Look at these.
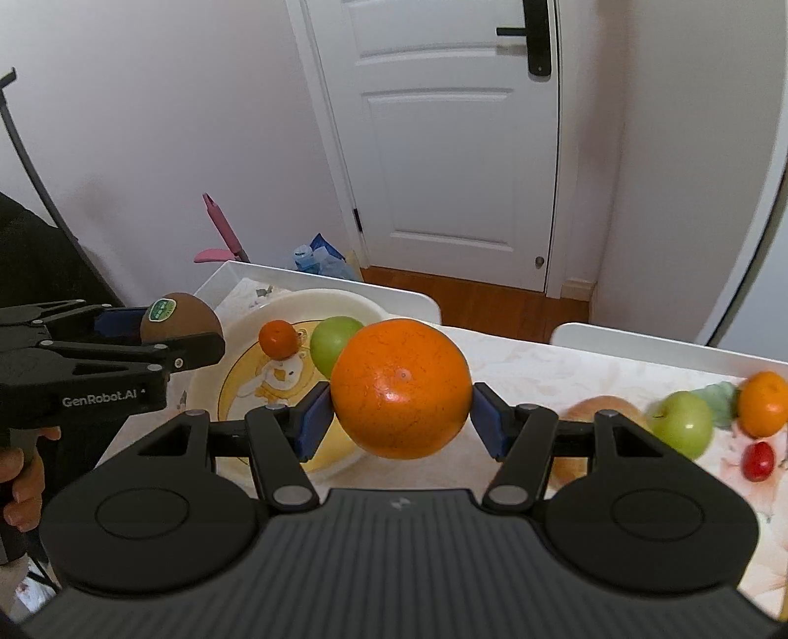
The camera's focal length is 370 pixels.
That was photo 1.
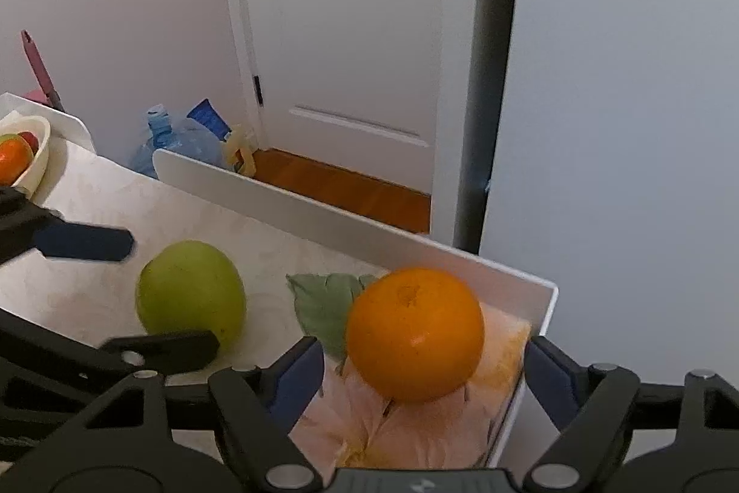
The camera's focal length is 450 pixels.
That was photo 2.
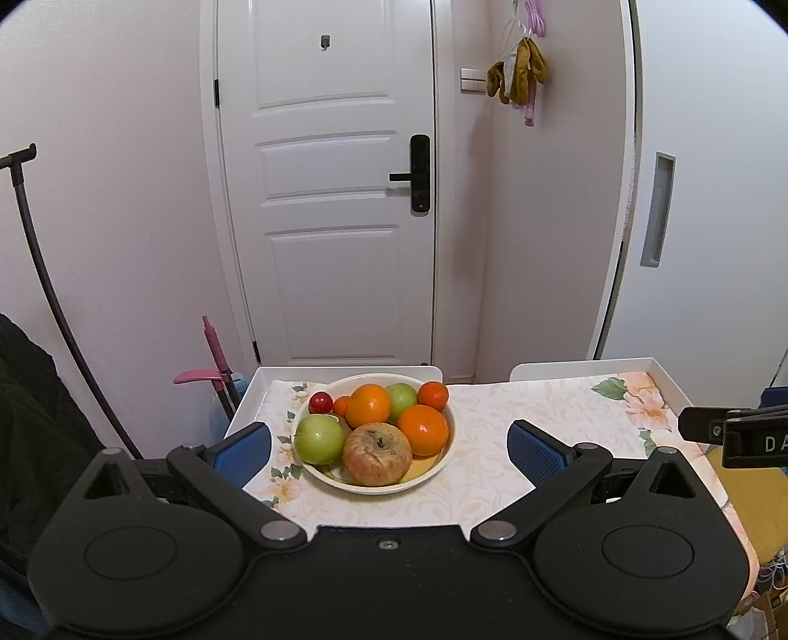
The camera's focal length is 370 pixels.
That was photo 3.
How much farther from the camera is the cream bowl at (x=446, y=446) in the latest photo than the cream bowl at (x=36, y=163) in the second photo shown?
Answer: 148mm.
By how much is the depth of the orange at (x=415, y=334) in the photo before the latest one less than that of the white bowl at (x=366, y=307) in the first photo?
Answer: 160mm.
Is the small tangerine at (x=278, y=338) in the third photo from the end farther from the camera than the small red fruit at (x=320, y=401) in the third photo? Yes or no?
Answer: No.
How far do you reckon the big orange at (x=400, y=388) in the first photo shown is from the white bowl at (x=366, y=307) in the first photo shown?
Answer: 216mm.
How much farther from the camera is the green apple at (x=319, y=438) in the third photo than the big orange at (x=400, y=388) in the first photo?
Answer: 243mm.
